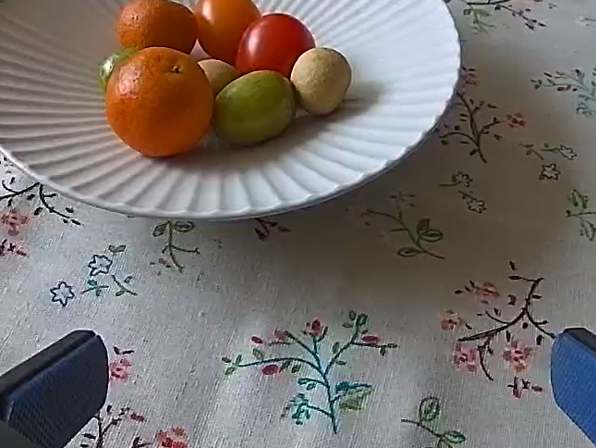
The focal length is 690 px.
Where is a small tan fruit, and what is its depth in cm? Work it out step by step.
Position in the image: (322, 74)
Edge pixels: (305, 109), (334, 50)
Apparent size = √((334 − 305)² + (109 − 50)²) = 66 px
Actual size ≈ 2.6 cm
Depth = focal length × actual size / apparent size = 690 × 2.6 / 66 = 27.2 cm
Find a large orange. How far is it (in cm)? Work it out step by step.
Position in the image: (157, 99)
Edge pixels: (127, 59), (192, 146)
Apparent size = √((192 − 127)² + (146 − 59)²) = 109 px
Actual size ≈ 4.1 cm
Depth = focal length × actual size / apparent size = 690 × 4.1 / 109 = 26.0 cm
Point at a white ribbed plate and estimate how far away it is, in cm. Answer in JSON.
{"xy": [362, 3], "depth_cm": 32.3}
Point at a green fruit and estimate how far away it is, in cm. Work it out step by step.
Position in the image: (254, 107)
Edge pixels: (214, 117), (293, 97)
Apparent size = √((293 − 214)² + (117 − 97)²) = 81 px
Actual size ≈ 3.2 cm
Depth = focal length × actual size / apparent size = 690 × 3.2 / 81 = 27.3 cm
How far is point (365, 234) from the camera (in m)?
0.265
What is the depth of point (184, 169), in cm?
25.1
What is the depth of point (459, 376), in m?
0.228
